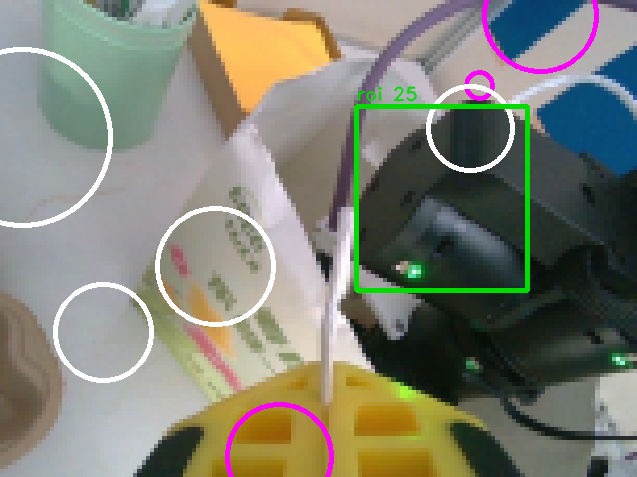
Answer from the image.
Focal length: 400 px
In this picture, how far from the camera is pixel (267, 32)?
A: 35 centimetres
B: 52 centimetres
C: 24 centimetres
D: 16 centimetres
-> B
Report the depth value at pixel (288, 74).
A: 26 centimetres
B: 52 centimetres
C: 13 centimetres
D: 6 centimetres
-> B
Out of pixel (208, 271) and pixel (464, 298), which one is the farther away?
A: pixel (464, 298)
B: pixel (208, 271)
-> B
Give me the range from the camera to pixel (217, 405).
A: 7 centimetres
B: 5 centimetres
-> A
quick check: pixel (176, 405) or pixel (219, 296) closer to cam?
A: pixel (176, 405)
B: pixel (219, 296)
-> B
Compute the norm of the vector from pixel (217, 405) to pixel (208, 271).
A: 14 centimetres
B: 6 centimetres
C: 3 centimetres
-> A
